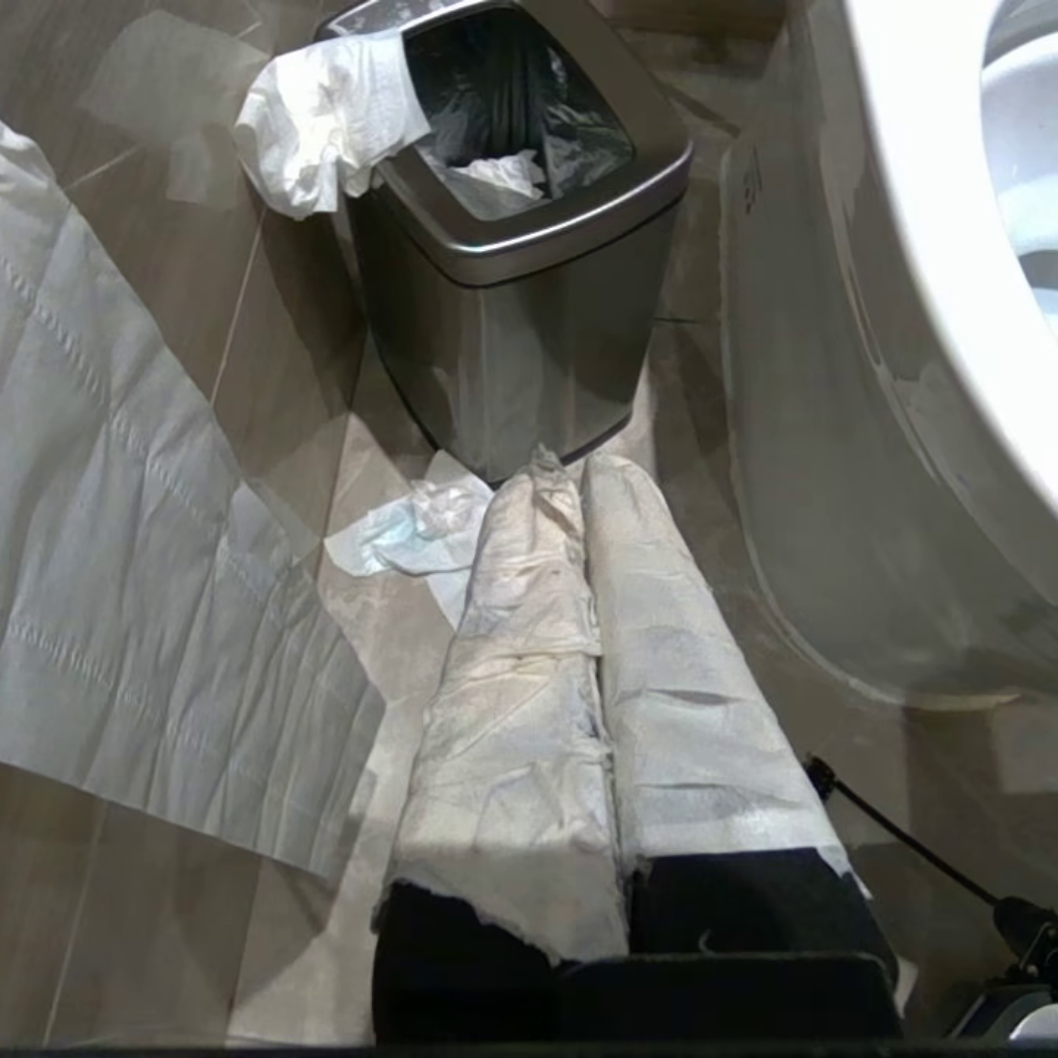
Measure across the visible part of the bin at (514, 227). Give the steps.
Physical size: about 21.6 cm
Opposite edges: (355, 253), (678, 202)
Size in pixels = sqrt((678 - 355)^2 + (253 - 202)^2) = 327 px
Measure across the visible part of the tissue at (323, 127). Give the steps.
Physical size: about 10.6 cm
Opposite edges: (240, 153), (416, 99)
Size in pixels = sqrt((416 - 240)^2 + (153 - 99)^2) = 184 px
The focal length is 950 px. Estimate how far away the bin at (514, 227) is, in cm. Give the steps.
Depth = focal length * physical size / size in pixels = 950 * 21.6 / 327 = 62.8 cm
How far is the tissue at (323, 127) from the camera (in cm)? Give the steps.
Depth = focal length * physical size / size in pixels = 950 * 10.6 / 184 = 54.7 cm
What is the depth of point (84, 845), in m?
0.429
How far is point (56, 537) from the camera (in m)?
0.196
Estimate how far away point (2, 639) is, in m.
0.181
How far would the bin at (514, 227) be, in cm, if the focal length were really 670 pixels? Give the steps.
Depth = focal length * physical size / size in pixels = 670 * 21.6 / 327 = 44.3 cm
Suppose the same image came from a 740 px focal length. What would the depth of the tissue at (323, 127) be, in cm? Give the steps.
Depth = focal length * physical size / size in pixels = 740 * 10.6 / 184 = 42.6 cm
